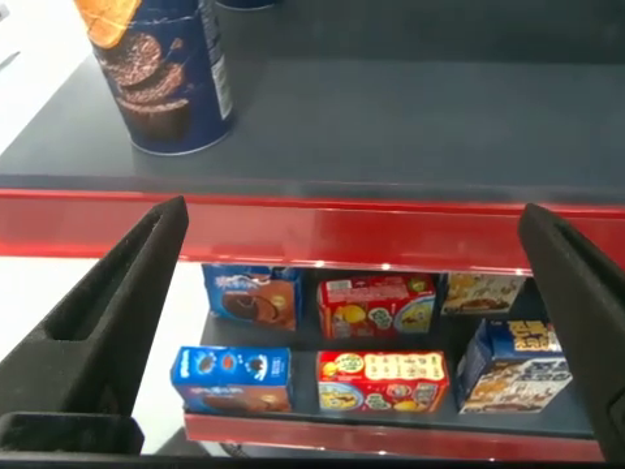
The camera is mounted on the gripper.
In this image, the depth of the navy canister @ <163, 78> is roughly 21.2cm.
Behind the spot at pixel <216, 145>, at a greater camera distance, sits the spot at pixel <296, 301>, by 30.6cm.
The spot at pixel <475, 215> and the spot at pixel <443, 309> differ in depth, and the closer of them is the spot at pixel <475, 215>.
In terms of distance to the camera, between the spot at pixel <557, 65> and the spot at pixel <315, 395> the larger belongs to the spot at pixel <315, 395>.
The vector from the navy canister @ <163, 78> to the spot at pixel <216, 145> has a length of 4.7cm.
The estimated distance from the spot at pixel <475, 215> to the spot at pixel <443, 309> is 38.8cm.
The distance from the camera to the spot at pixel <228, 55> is 31.9cm.
